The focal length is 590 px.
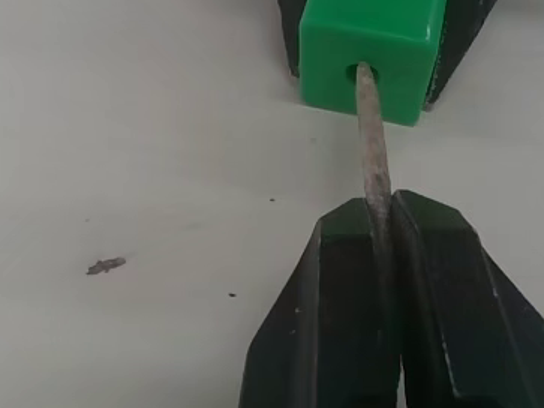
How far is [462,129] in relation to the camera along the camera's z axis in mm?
134

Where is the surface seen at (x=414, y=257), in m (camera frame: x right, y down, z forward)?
(0.018, 0.007, 0.073)

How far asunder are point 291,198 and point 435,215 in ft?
0.168

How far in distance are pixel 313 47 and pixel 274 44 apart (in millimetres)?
26

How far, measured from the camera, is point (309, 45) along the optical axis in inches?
4.87

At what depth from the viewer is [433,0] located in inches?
4.72

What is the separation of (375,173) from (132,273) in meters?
0.053

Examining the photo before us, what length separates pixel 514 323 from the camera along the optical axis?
2.53 inches

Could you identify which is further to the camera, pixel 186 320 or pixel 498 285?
pixel 186 320

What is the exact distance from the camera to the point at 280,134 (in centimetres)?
13.6

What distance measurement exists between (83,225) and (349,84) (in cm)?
6.5

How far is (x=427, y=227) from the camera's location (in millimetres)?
76

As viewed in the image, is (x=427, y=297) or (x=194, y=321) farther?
(x=194, y=321)

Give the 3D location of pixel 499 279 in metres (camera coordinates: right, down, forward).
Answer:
(0.027, 0.009, 0.069)

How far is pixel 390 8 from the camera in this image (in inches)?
4.73

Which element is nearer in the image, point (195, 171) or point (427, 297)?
point (427, 297)

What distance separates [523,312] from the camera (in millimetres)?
66

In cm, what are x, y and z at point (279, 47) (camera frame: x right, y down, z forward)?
(0.2, -4.0, 14.8)

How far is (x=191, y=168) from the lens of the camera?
0.436ft

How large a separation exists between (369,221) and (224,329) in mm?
47

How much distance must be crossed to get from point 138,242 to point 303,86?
0.050 meters
